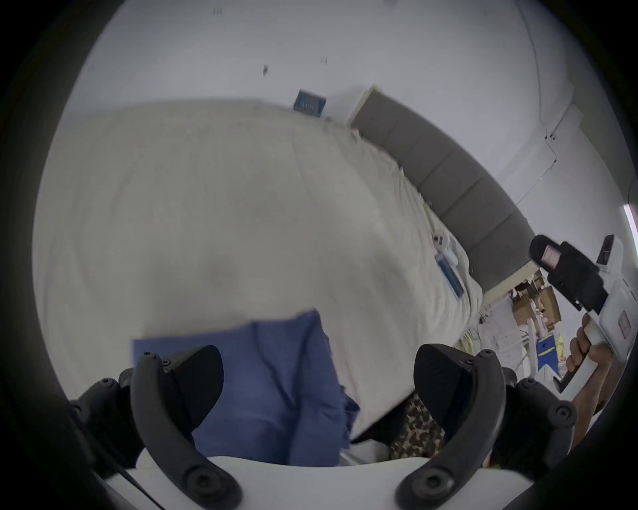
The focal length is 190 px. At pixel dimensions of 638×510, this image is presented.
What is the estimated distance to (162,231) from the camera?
212 millimetres

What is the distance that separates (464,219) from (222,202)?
0.73m

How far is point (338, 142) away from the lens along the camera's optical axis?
671 millimetres

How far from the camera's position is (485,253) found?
18.95 inches

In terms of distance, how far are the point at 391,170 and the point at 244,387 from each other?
84.0 cm

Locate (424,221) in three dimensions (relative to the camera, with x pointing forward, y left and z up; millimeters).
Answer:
(578, -359, 117)

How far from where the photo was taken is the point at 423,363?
79mm

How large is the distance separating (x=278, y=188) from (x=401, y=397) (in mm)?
462

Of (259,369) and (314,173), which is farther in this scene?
(314,173)

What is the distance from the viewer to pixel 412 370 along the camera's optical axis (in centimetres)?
27.4

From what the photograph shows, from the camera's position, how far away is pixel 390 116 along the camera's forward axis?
2.389 feet

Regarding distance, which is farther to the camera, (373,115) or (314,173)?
(373,115)

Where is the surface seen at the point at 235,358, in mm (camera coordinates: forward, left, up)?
(175, 93, -114)

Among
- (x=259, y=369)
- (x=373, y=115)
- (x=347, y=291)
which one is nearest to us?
(x=259, y=369)

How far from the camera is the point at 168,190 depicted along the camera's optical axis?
0.25 m

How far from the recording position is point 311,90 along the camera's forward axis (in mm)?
783

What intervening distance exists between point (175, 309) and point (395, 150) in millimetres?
950

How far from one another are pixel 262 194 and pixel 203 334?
262 millimetres

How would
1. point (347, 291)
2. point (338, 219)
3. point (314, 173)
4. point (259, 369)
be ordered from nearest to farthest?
point (259, 369) < point (347, 291) < point (338, 219) < point (314, 173)

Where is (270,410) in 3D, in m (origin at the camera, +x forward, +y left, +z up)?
(0.155, 0.053, -0.169)

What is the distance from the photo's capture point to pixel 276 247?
29.0cm

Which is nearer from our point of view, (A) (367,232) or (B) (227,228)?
(B) (227,228)

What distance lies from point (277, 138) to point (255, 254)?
0.42 metres
